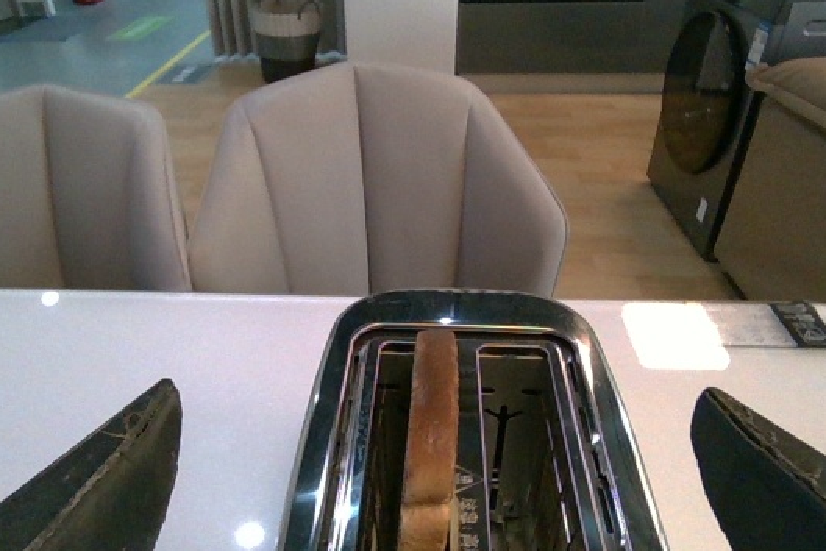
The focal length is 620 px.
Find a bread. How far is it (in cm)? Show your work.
Position in the image: (431, 447)
Edge pixels: (405, 463), (455, 468)
Apparent size = √((455 - 405)² + (468 - 463)²) = 50 px
True size ≈ 1.9 cm
Depth = focal length × true size / apparent size = 620 × 1.9 / 50 = 23.6 cm
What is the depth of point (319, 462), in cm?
27.4
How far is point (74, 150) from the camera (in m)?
0.810
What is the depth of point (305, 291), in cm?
89.5
